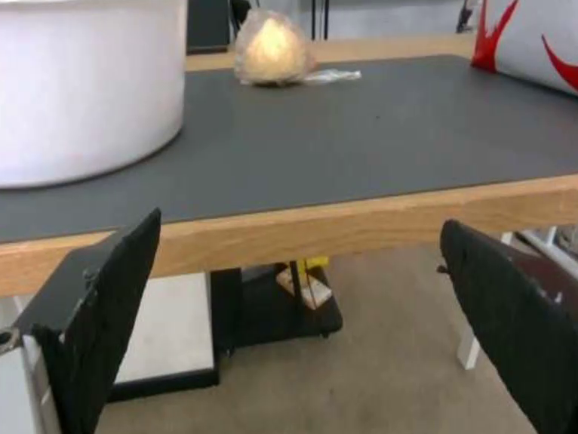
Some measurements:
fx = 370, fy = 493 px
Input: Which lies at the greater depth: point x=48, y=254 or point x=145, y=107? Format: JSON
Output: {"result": "point x=145, y=107"}
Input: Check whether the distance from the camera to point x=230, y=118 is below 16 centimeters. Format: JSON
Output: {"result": false}
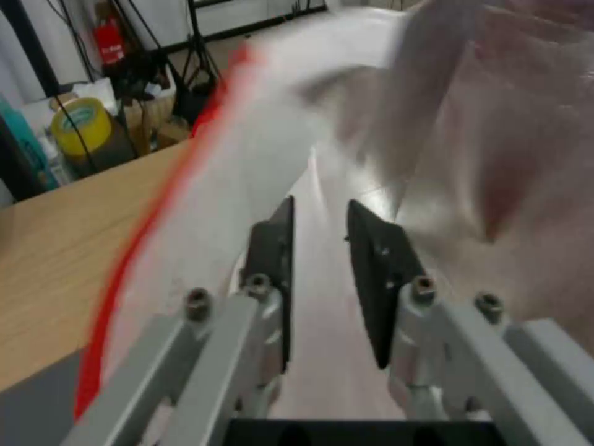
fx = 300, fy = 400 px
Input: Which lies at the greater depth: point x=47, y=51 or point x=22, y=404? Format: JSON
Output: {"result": "point x=47, y=51"}
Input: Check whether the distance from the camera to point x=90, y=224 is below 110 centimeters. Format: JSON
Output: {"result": true}
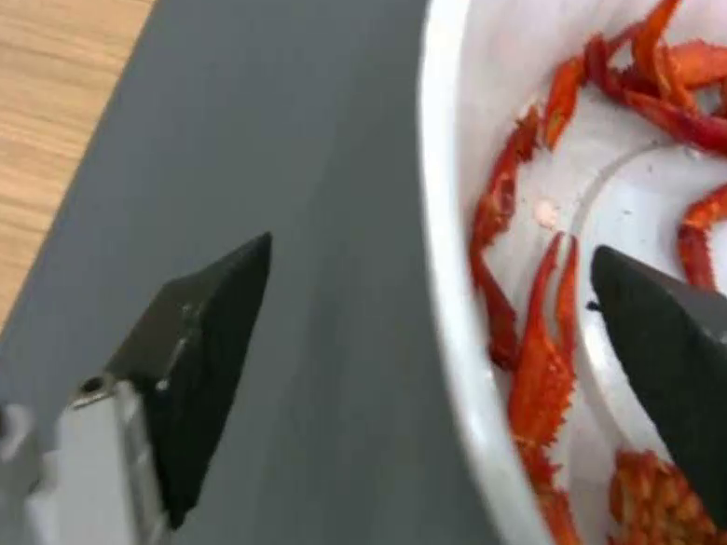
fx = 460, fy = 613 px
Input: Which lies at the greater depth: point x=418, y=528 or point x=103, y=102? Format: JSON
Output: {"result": "point x=103, y=102"}
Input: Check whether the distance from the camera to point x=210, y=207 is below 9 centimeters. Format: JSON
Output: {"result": false}
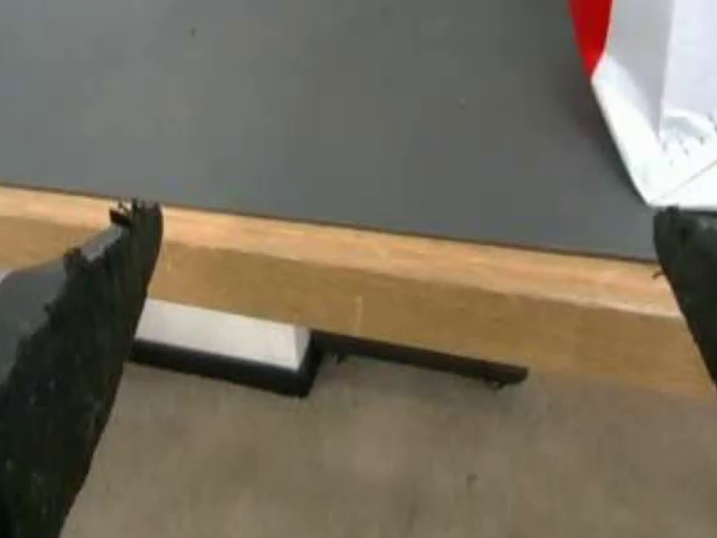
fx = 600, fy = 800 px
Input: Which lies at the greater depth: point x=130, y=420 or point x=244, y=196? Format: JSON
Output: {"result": "point x=130, y=420"}
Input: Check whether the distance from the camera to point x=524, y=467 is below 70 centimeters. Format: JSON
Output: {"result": false}
